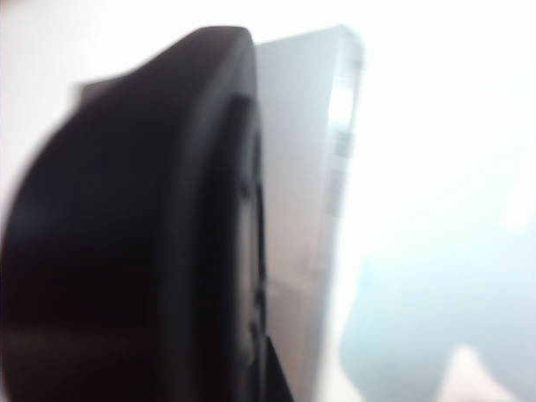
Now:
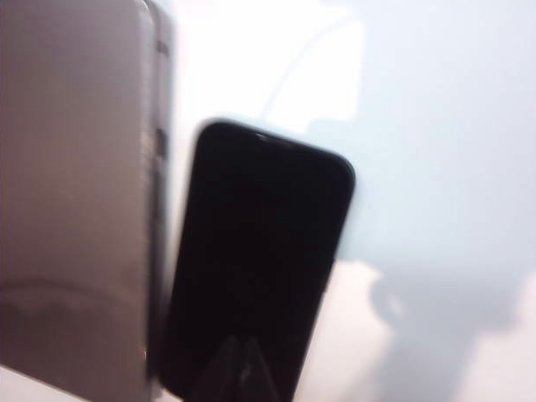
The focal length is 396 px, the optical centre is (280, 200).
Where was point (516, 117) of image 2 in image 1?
out of view
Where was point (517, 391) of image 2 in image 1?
out of view
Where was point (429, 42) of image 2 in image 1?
out of view
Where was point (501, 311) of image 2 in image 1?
out of view
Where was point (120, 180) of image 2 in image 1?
[302, 176]
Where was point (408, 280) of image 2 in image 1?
out of view
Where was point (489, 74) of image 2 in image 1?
out of view
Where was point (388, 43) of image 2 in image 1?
out of view
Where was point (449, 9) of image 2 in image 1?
out of view
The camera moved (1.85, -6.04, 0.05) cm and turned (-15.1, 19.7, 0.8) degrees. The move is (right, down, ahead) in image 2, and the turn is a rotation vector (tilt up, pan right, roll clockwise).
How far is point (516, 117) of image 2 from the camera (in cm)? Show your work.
Same point in image 1: out of view, so can't triangulate
Depth by eye: about 15.6 cm
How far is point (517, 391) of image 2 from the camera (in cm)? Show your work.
Same point in image 1: out of view, so can't triangulate
Depth by eye: about 18.1 cm
